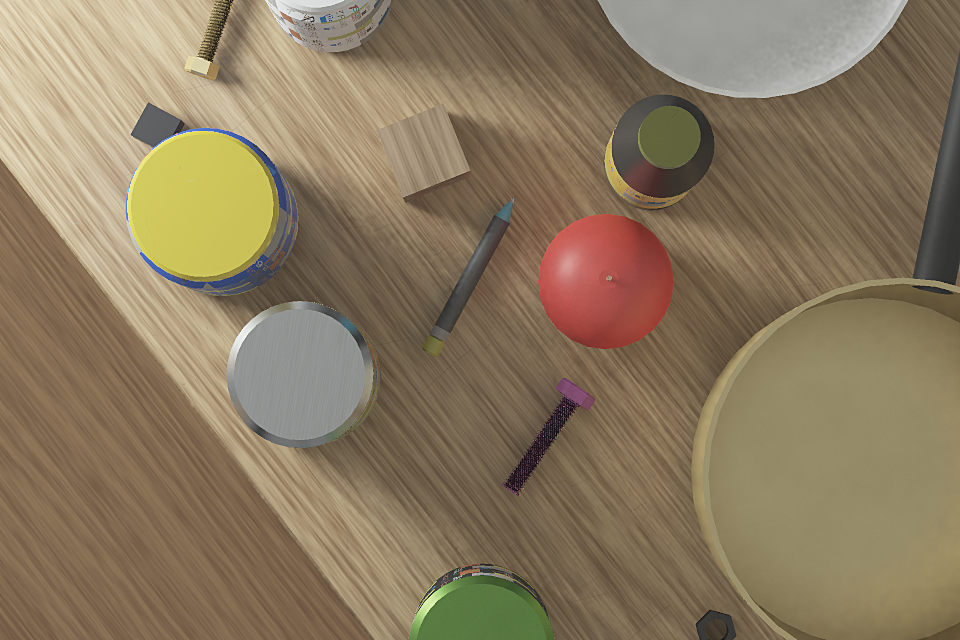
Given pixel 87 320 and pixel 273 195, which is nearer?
pixel 273 195

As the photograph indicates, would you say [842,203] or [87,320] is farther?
[87,320]

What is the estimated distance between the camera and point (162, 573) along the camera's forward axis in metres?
2.253

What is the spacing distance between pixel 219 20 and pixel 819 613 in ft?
1.495

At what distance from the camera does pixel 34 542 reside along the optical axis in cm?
225.3

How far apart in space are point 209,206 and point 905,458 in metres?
0.403

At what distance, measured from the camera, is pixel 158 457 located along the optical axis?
2256mm

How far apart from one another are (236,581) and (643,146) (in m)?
0.994

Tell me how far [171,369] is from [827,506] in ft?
1.190

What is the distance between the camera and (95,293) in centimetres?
226.0

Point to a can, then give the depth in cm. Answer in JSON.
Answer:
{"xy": [303, 375], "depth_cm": 138.5}

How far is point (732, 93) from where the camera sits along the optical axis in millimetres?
1448

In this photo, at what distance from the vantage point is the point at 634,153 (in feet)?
4.503

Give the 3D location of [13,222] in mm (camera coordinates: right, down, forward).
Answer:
(-383, -80, 2261)

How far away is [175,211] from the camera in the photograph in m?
1.381

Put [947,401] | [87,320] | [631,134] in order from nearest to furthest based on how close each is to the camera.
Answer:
1. [631,134]
2. [947,401]
3. [87,320]

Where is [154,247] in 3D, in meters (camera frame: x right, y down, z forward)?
(-0.163, -0.036, 1.381)

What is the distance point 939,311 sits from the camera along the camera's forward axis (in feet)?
4.874

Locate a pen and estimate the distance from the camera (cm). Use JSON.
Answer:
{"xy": [468, 280], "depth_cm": 148.7}
